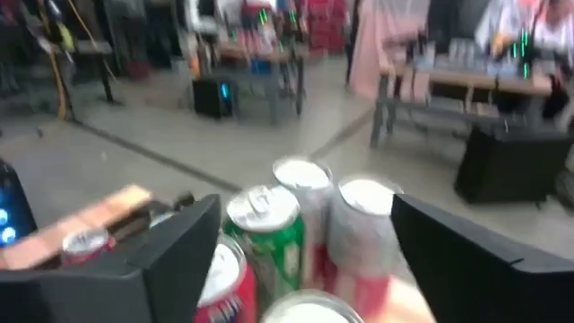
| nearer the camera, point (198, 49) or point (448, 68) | Point (448, 68). |
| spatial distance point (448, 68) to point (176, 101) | 11 feet. |
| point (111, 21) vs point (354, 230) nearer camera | Point (354, 230). |
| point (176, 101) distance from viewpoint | 13 feet. |
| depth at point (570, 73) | 8 feet. |
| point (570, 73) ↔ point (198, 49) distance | 12 feet. |
